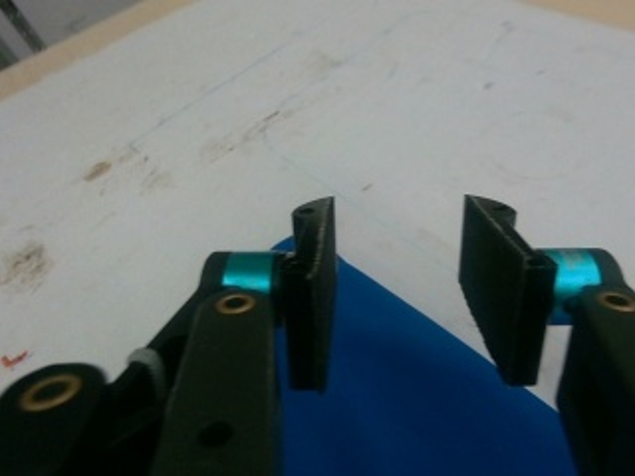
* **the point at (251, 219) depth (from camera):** 22 centimeters
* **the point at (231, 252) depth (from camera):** 9 centimeters
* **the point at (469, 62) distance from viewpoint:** 26 centimeters
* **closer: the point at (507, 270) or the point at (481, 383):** the point at (507, 270)
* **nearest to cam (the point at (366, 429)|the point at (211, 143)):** the point at (366, 429)
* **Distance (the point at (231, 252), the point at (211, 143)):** 18 centimeters
